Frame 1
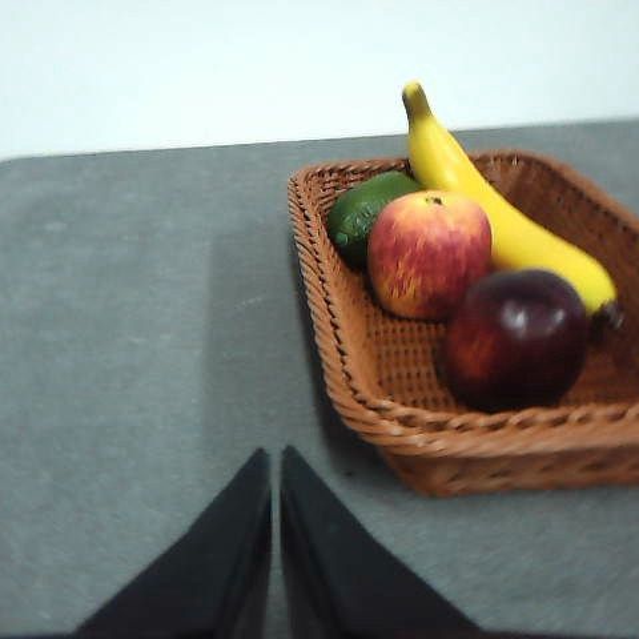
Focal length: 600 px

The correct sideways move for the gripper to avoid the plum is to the left.
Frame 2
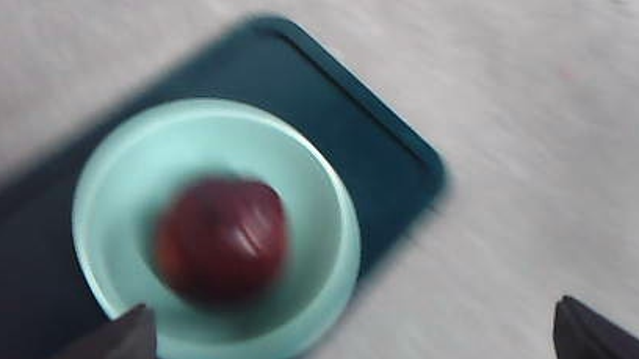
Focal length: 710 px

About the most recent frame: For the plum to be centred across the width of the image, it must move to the right.
